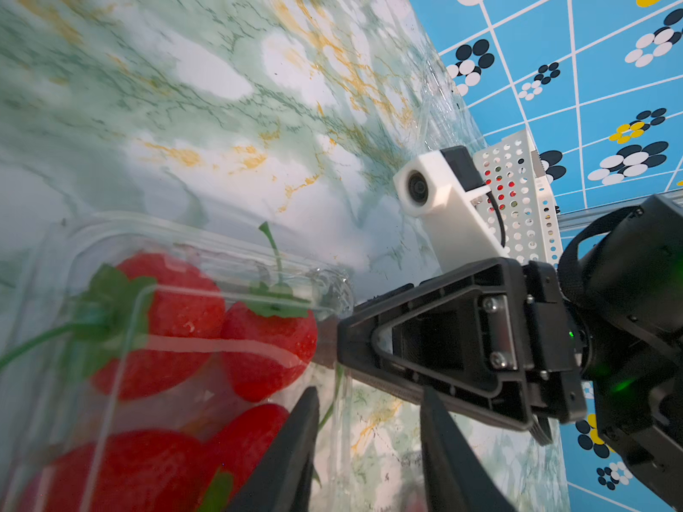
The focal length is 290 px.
Measured along the approach axis, the fingertips are short of the strawberry at <183, 315> by 1.5 centimetres.
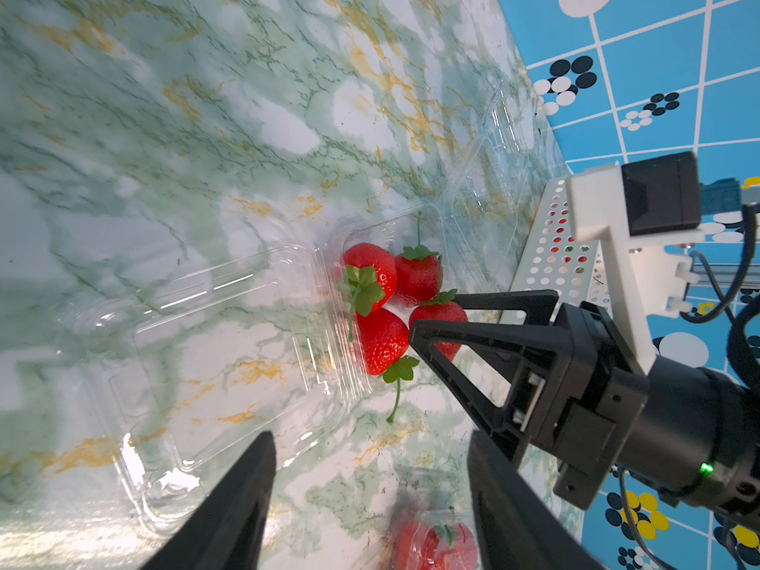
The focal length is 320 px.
Measured along the approach axis, the fingertips are short of the red strawberry at <380, 256> by 11.4 centimetres.
